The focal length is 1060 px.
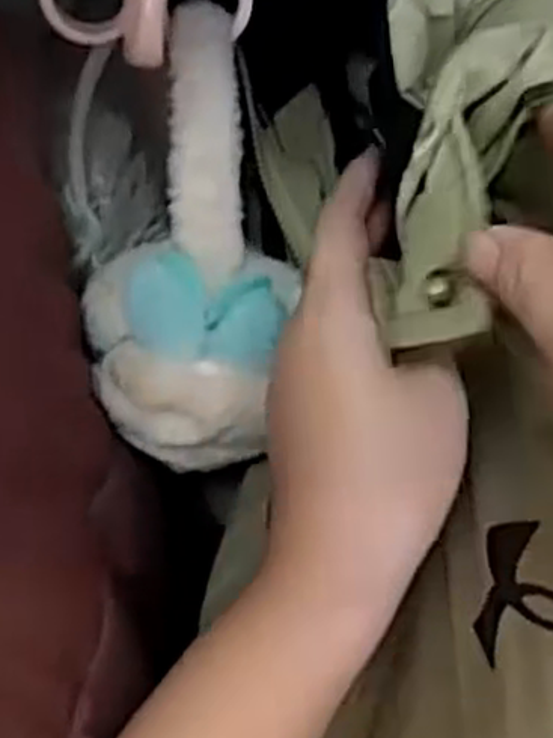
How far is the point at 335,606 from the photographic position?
0.32 meters

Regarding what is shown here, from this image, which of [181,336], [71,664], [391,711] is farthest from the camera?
[181,336]

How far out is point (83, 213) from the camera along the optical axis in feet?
1.42

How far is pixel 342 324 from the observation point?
33.6 centimetres

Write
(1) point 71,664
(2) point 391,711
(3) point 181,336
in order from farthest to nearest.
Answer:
(3) point 181,336
(2) point 391,711
(1) point 71,664

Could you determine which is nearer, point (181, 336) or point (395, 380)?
point (395, 380)

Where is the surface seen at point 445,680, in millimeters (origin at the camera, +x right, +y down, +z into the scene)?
(49, 90, 327)

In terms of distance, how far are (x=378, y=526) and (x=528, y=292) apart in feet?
0.36

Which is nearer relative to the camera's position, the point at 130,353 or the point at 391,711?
the point at 391,711

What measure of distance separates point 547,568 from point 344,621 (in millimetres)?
60

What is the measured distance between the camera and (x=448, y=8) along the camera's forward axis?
1.057 feet

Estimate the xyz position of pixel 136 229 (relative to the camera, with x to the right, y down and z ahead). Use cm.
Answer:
(-6.0, -5.9, 44.6)

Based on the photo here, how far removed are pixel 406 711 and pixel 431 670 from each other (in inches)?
0.66

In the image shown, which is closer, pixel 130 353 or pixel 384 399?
pixel 384 399

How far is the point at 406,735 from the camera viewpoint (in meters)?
0.34

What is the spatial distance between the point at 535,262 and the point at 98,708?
18.4 centimetres

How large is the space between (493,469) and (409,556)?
0.140 feet

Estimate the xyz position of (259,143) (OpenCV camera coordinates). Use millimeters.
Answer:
(-7, -103, 477)

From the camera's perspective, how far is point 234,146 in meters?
0.37

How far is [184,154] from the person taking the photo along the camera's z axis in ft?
1.22

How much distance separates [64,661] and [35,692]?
0.70 inches

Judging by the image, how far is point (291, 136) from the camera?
47.3cm

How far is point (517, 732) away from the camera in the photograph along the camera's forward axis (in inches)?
11.31
